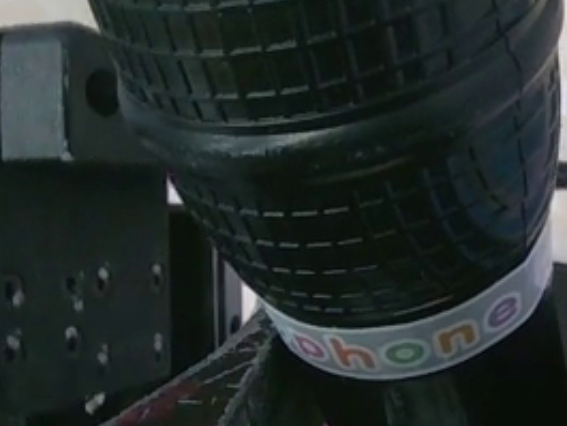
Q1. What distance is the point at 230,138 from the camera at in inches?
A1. 3.4in

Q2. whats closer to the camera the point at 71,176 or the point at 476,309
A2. the point at 476,309

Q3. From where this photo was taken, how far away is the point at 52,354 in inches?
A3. 6.4in

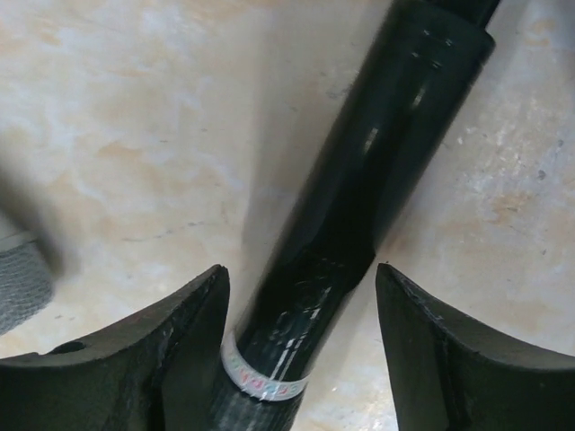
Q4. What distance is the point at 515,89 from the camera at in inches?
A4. 4.8in

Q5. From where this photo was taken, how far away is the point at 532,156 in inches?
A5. 5.0in

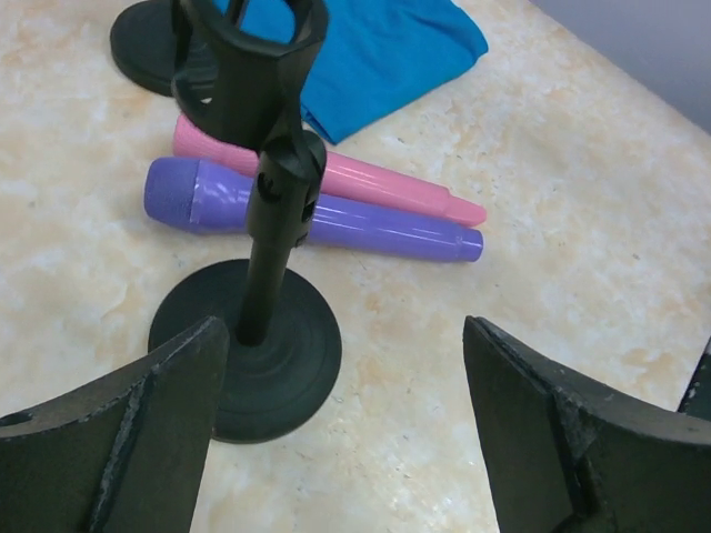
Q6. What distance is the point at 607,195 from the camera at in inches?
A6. 18.6in

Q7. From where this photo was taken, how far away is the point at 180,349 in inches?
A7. 4.4in

